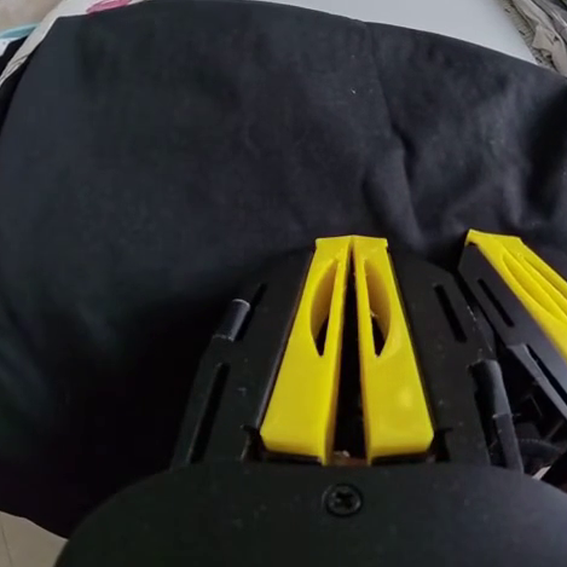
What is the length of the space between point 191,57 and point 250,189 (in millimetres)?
113

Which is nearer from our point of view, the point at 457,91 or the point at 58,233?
the point at 58,233

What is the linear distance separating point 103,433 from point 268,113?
7.72 inches

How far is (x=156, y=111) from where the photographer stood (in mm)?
188

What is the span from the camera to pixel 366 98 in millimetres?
204

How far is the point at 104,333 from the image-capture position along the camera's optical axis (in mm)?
155

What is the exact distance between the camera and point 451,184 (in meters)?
0.196

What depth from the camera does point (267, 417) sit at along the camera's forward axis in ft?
0.234

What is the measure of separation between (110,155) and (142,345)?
0.358 ft

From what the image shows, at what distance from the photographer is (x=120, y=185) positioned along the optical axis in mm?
175

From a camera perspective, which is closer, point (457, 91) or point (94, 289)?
point (94, 289)

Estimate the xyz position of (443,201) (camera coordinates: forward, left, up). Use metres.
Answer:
(0.194, -0.100, 0.051)

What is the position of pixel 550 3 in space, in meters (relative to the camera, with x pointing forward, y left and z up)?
(0.271, -0.371, 0.400)

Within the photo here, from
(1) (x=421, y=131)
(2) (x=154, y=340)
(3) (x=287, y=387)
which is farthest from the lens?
(1) (x=421, y=131)

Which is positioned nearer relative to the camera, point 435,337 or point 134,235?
point 435,337

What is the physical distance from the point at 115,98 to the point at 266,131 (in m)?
0.106

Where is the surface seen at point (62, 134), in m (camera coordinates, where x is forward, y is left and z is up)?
(0.184, 0.148, 0.087)

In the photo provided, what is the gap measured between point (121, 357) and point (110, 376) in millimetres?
11

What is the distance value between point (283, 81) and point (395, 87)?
0.085 m

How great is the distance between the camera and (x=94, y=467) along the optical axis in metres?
0.144

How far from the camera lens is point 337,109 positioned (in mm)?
198

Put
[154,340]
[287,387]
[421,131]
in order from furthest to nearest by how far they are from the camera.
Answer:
[421,131] → [154,340] → [287,387]

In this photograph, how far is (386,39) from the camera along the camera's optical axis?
0.739 ft
